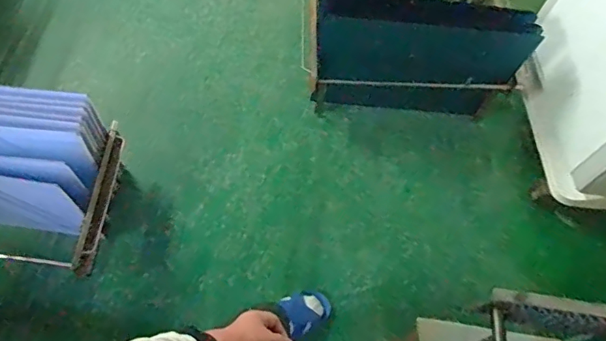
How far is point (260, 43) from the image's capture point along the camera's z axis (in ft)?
6.041

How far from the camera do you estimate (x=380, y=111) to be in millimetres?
1714

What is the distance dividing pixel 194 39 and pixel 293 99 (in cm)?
48.3

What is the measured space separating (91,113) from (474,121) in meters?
1.224

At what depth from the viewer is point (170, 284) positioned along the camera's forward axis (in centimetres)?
143.3

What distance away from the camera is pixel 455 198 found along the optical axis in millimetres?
1680

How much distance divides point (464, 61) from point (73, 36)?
1.454 m

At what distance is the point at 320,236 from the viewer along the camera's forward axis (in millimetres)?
1557

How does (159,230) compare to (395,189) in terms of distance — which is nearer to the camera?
(159,230)

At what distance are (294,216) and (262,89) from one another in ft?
1.606

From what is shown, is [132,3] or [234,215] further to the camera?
[132,3]

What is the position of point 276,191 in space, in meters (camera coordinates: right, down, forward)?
(-0.092, 0.065, 1.591)

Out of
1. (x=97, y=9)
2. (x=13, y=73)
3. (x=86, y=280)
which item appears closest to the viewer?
(x=86, y=280)

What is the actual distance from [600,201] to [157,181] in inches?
52.81

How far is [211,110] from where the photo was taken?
1711 millimetres

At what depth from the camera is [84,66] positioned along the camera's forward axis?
177.6 centimetres

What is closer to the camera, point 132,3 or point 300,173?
point 300,173

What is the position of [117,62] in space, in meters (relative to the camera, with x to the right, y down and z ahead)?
(-0.717, -0.415, 1.784)

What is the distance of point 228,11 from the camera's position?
192.1cm

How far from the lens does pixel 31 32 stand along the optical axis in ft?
5.960

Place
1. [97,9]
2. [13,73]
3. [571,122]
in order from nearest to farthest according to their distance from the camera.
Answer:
[571,122], [13,73], [97,9]

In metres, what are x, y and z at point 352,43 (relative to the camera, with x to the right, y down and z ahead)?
(0.165, -0.440, 1.701)

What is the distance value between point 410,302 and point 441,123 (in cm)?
59.3
